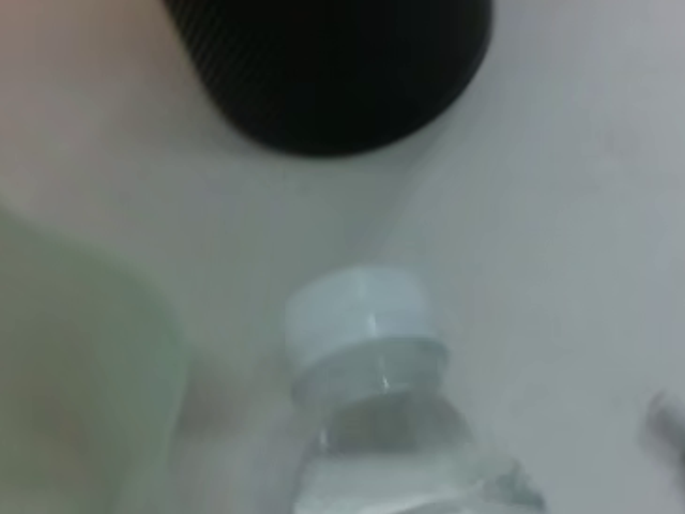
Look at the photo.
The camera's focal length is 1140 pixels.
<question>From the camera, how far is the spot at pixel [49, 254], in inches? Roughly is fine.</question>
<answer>9 inches from the camera.</answer>
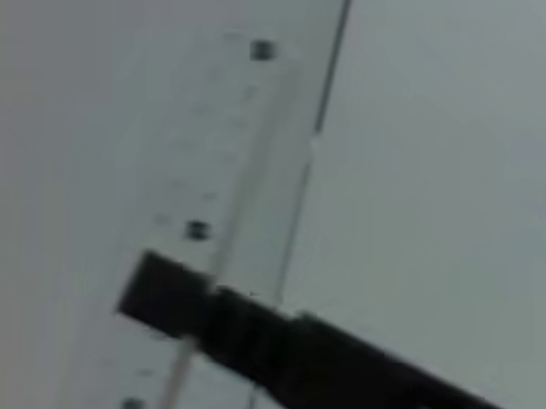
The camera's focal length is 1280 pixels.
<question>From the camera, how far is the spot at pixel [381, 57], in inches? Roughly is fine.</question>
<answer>37 inches from the camera.</answer>
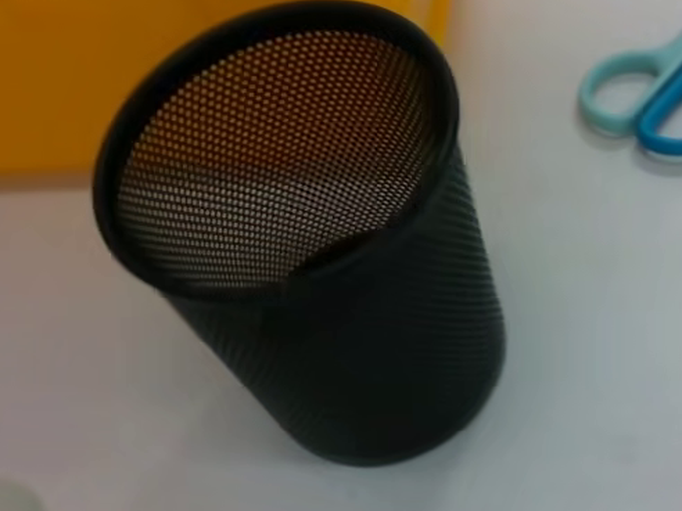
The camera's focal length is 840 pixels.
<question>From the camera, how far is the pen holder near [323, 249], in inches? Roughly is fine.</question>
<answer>11 inches from the camera.</answer>
